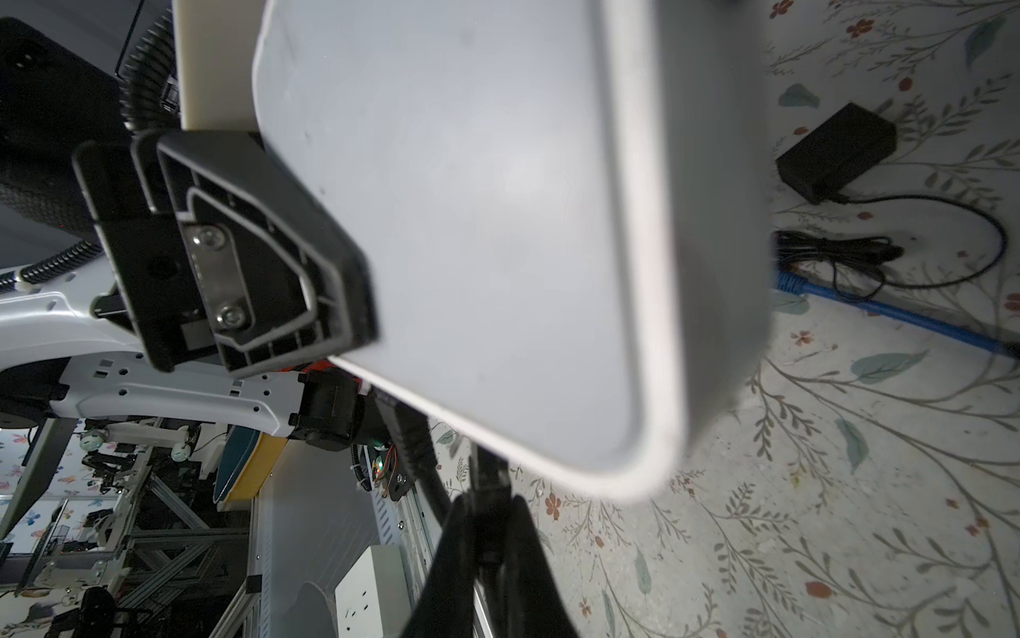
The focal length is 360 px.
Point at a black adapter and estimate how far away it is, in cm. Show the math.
Location: (851, 142)
Edge pixels: (818, 126), (856, 176)
Size in pixels = √((856 − 818)² + (176 − 126)²) = 63 px
Physical size ≈ 3.9 cm
Depth = focal length × physical size / size in pixels = 360 × 3.9 / 63 = 22.3 cm
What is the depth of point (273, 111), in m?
0.076
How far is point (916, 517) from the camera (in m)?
0.181
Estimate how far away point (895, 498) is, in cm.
18.7
